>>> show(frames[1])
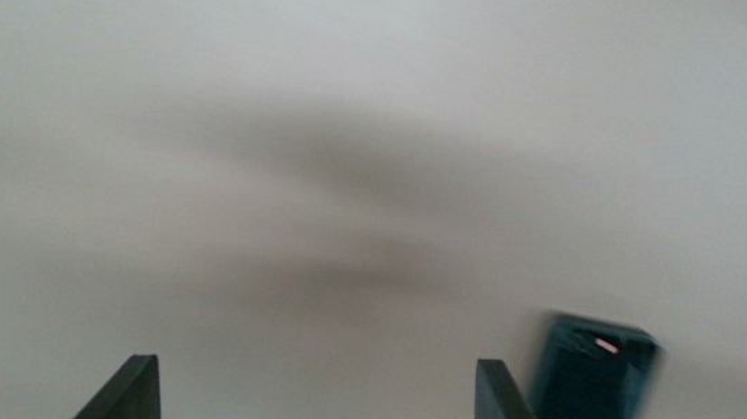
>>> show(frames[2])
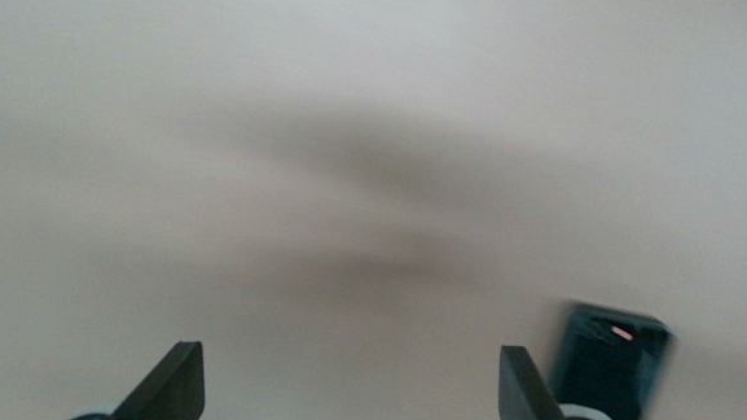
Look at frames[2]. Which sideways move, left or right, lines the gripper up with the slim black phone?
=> right
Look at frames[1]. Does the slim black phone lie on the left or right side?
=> right
